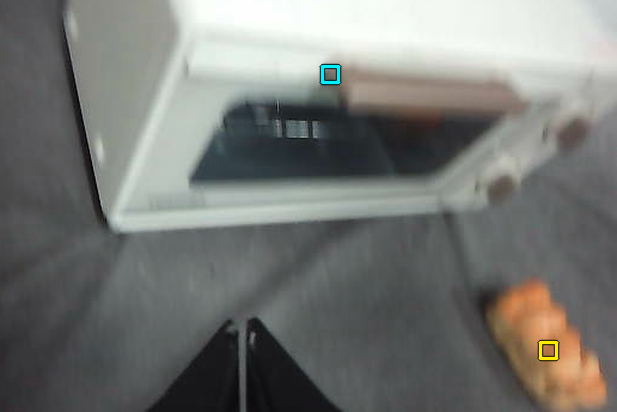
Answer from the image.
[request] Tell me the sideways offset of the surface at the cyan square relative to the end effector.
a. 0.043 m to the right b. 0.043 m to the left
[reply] a.
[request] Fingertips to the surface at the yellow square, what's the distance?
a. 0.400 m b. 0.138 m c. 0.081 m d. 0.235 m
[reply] a.
